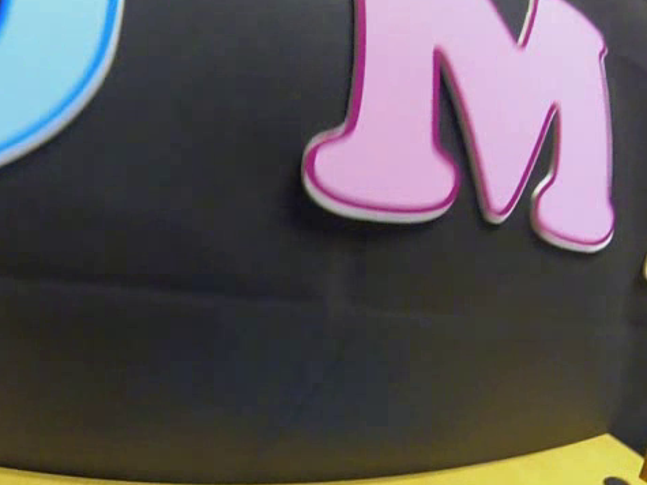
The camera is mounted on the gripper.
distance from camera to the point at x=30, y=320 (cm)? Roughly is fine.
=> 24cm.
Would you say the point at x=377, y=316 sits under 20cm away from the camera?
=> No.
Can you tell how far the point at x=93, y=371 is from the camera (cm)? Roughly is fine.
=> 27cm.
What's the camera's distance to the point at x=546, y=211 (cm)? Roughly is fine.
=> 34cm.
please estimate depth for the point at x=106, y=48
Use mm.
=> 201mm.
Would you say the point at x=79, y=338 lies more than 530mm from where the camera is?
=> No.
